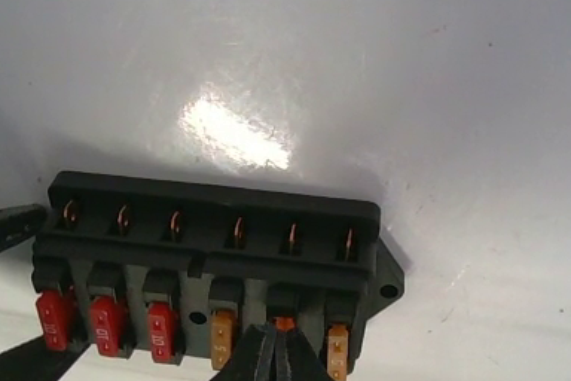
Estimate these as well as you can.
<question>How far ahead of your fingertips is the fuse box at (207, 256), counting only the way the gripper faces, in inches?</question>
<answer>0.7 inches.</answer>
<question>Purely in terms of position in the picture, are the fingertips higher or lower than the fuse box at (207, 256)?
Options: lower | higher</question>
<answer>lower</answer>
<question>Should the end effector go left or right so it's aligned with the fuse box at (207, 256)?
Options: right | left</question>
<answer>left</answer>
